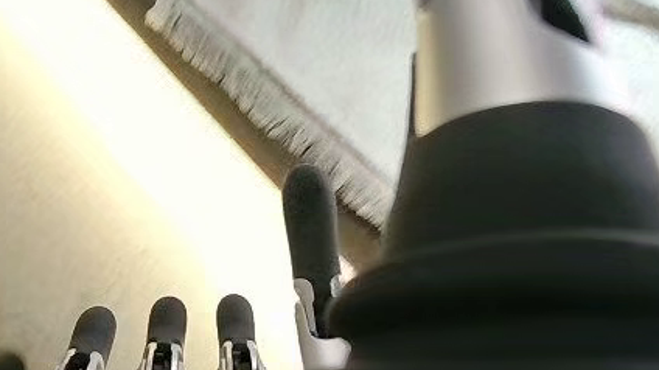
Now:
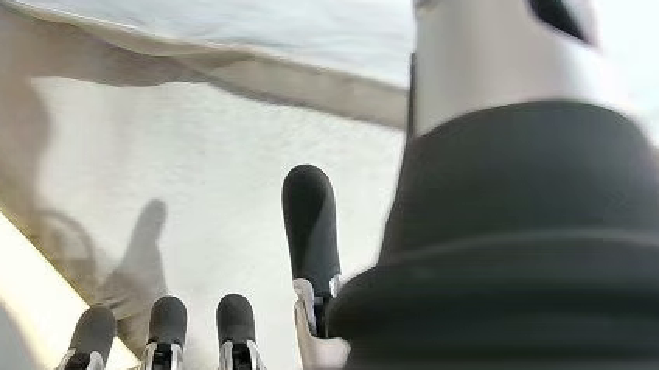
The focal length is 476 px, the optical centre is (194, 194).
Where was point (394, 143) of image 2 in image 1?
hidden
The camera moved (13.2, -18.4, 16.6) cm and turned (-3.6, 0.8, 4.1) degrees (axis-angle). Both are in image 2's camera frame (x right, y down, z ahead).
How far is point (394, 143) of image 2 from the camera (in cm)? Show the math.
Match in image 1: hidden, so can't triangulate
Depth ≈ 24.9 cm
